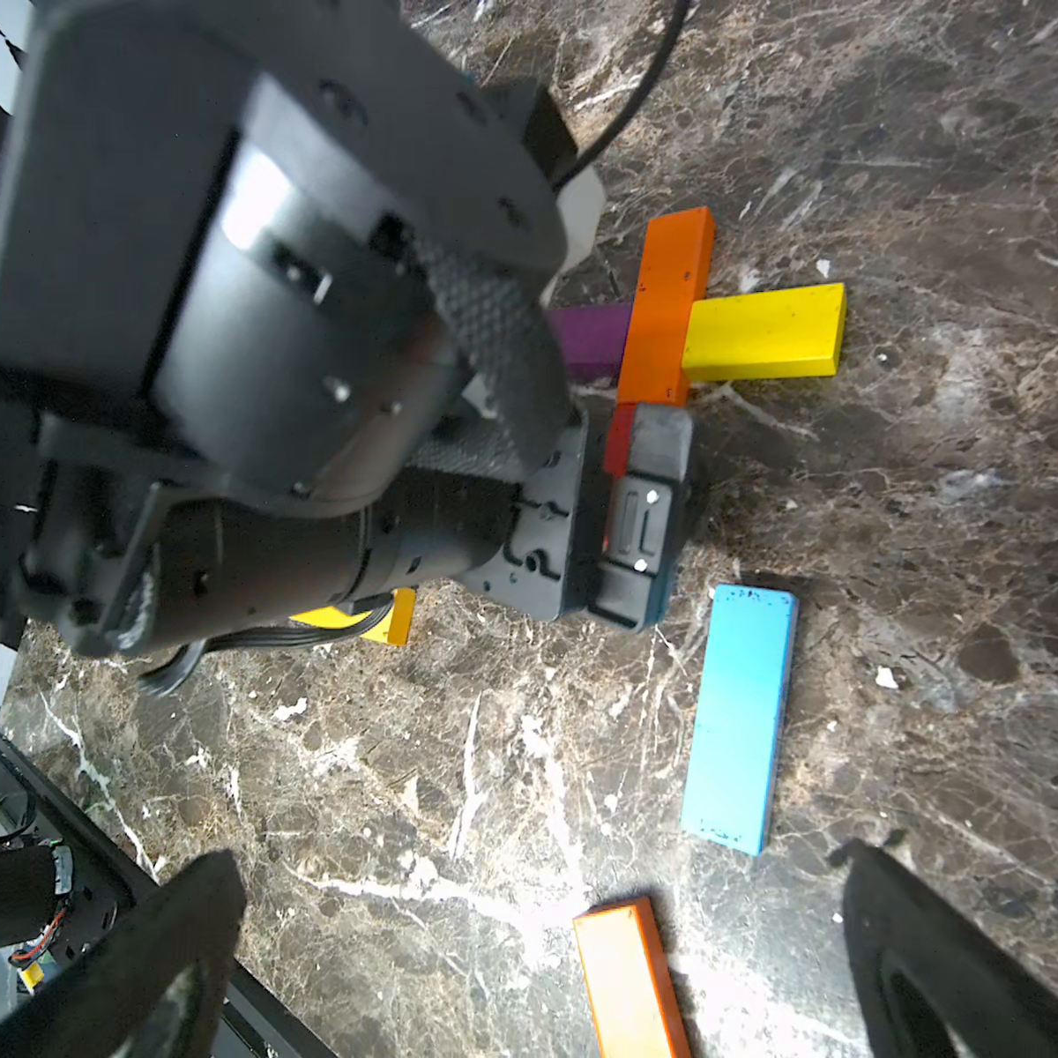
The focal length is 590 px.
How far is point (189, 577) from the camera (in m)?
0.116
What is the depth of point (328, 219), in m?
0.073
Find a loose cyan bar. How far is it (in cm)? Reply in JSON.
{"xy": [741, 713], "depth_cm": 21.6}
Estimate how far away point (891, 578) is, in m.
0.212
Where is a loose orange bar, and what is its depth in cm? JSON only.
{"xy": [625, 980], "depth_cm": 21.8}
